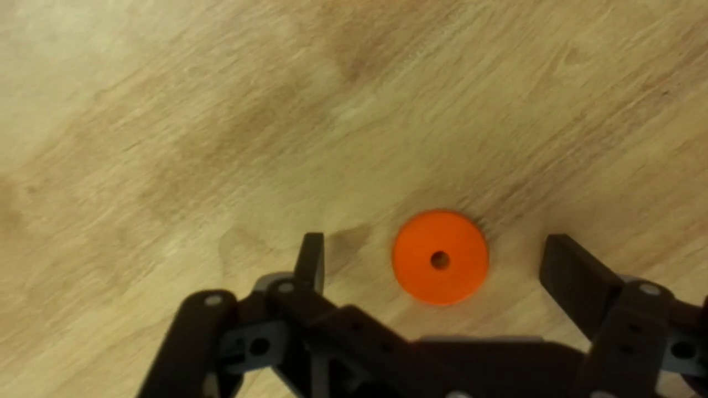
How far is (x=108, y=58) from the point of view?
175 millimetres

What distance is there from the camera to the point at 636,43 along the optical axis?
0.15 meters

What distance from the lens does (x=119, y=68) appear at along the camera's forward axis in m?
0.17

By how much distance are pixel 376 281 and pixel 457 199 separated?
47 mm

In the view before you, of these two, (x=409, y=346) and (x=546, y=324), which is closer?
(x=409, y=346)

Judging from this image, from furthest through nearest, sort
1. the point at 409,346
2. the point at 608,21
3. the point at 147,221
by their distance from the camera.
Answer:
the point at 147,221 > the point at 608,21 > the point at 409,346

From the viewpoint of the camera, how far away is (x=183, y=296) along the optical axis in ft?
0.58

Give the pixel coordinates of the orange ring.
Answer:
(418,257)

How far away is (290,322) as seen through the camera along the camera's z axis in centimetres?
10.4

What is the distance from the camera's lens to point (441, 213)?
158 mm

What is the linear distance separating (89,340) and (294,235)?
0.11 metres

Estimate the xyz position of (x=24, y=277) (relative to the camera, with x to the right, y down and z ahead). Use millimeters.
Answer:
(-150, 35, 184)

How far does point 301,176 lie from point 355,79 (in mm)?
45

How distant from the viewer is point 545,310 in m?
0.16

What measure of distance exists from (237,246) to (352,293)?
0.173 ft

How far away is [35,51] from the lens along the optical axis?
17.8 cm

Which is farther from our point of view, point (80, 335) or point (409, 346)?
point (80, 335)

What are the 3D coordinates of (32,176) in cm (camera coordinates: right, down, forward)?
(-14.4, -1.1, 18.1)
